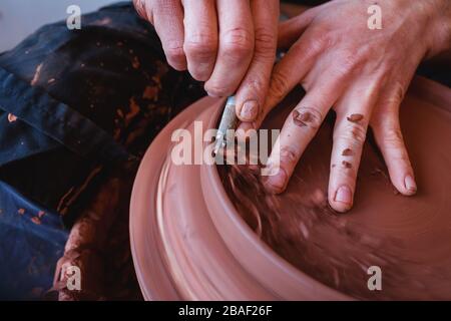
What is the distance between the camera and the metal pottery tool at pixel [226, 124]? approx. 0.318m
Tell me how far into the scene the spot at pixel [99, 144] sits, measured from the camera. approx. 0.401m
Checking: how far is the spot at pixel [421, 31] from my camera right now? approx. 0.395m
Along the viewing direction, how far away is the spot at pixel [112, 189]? approx. 0.438m
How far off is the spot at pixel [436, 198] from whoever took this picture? approx. 0.320m
